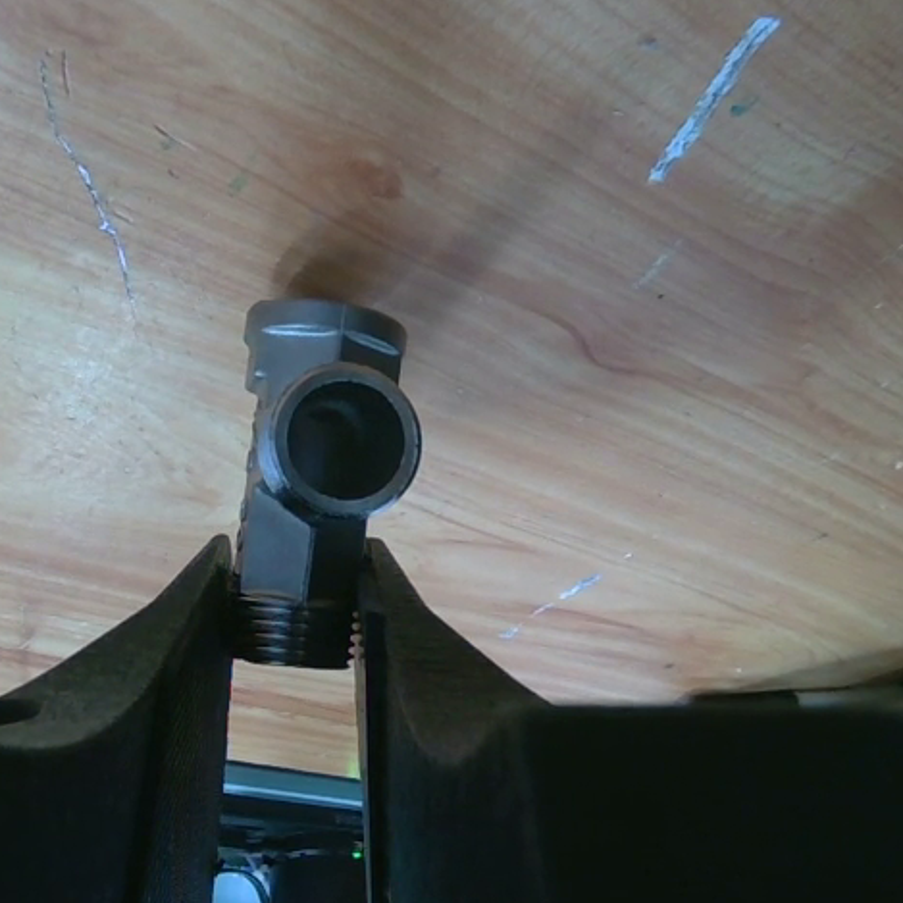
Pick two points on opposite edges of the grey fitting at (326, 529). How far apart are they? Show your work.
Physical size: about 5.5 cm
Endpoints: (320, 667), (336, 304)
Size in the image = sqrt((336 - 320)^2 + (667 - 304)^2) = 363 px
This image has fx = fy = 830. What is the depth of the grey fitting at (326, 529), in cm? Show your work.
Distance = focal length * physical size / size in the image = 830 * 5.5 / 363 = 12.6 cm
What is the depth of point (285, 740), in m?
0.323
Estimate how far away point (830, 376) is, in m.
0.161
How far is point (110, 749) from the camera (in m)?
0.057
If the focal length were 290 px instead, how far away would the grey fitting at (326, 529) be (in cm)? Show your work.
Distance = focal length * physical size / size in the image = 290 * 5.5 / 363 = 4.4 cm
